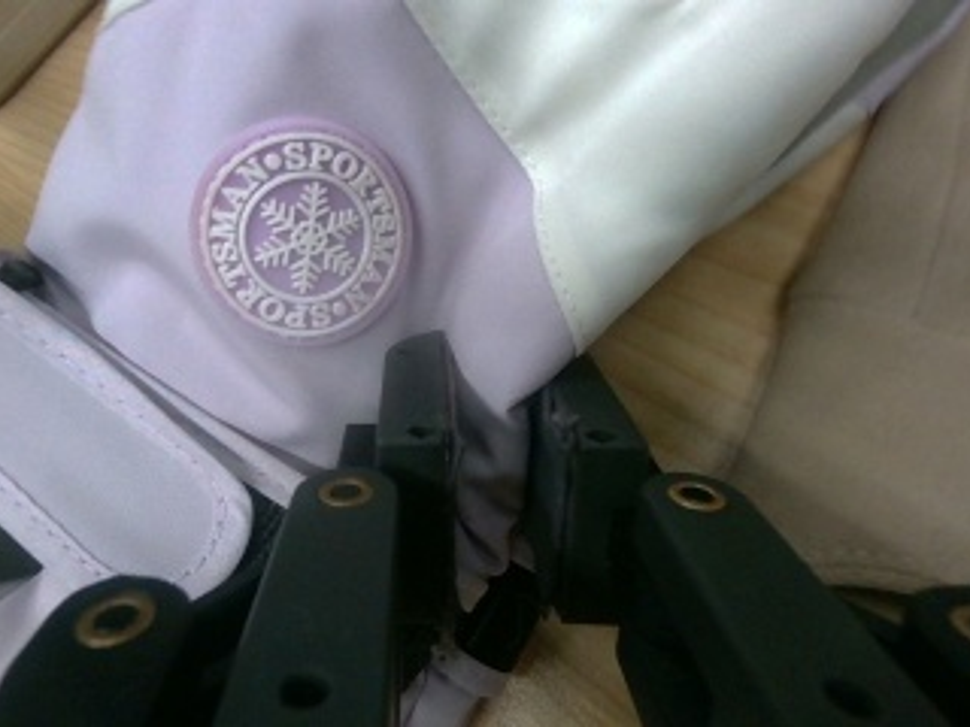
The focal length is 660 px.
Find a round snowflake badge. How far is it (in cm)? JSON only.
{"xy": [307, 231], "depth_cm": 9.0}
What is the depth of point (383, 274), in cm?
9.2
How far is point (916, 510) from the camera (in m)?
0.102
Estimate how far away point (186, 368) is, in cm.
9.4
